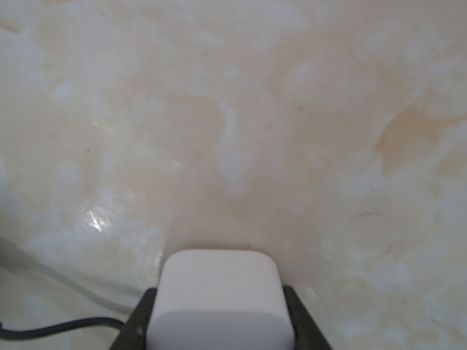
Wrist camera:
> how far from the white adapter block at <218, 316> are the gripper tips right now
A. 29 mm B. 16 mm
A. 29 mm
